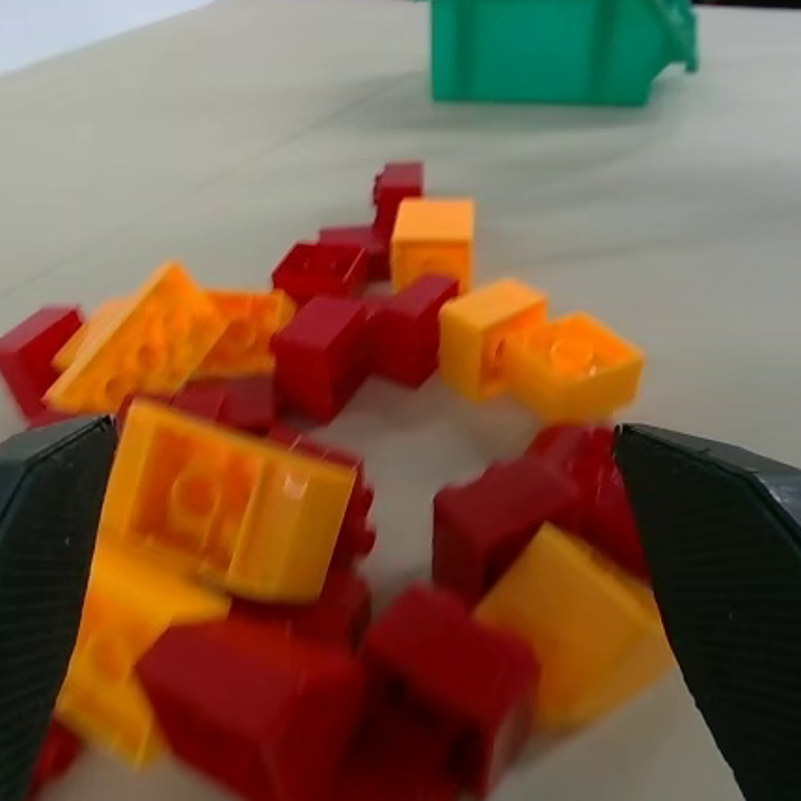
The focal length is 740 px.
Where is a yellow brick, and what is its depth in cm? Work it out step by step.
Pixel: (231, 498)
Endpoints: (205, 587), (244, 435)
Span in pixels = √((244 − 205)² + (587 − 435)²) = 157 px
Actual span ≈ 3.3 cm
Distance = focal length × actual span ÷ span in pixels = 740 × 3.3 ÷ 157 = 15.6 cm
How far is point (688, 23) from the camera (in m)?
0.440
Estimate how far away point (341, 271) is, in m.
0.280
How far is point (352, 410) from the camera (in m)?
0.240
